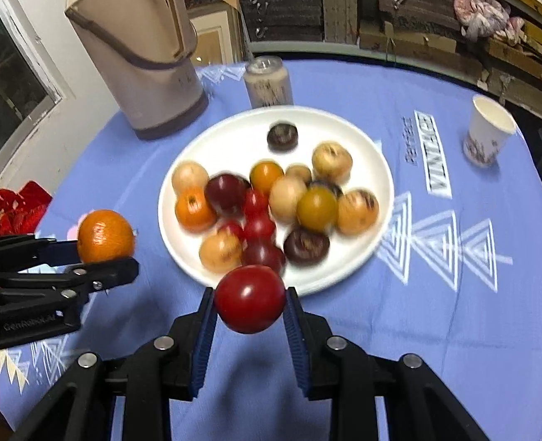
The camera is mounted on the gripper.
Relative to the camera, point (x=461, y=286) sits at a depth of 20.4 cm.
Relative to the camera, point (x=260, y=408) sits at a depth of 17.9 cm.
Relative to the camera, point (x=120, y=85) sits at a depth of 31.4 cm.
